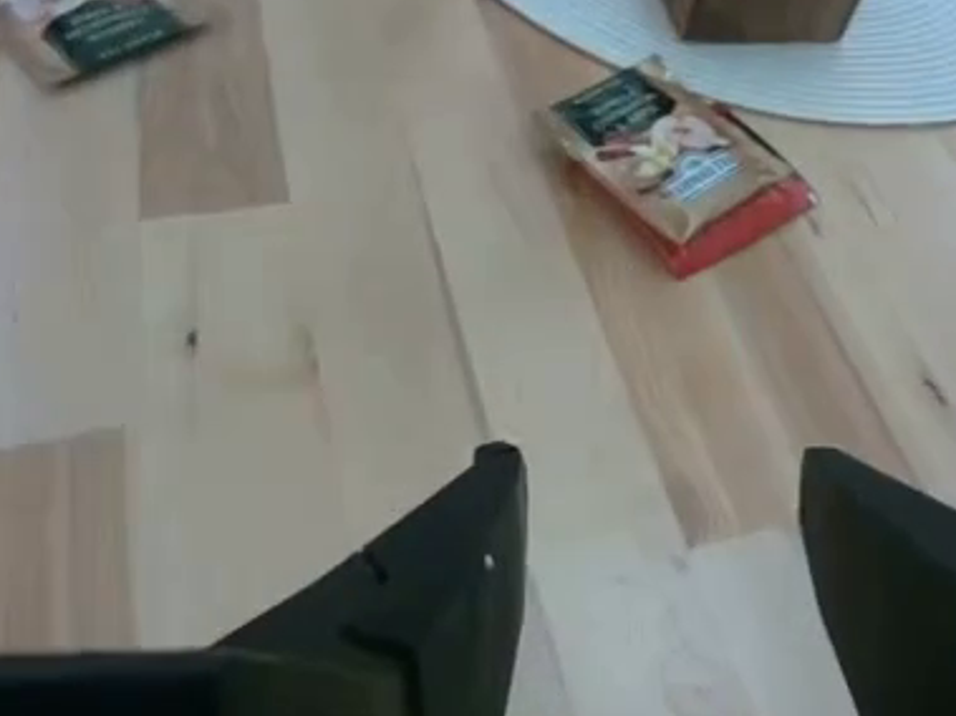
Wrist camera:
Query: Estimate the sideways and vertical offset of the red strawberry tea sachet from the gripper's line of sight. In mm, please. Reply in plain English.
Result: Shift 30 millimeters to the right and 2 millimeters up.
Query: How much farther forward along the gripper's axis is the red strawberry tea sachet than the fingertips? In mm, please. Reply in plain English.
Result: The red strawberry tea sachet is 193 millimeters ahead.
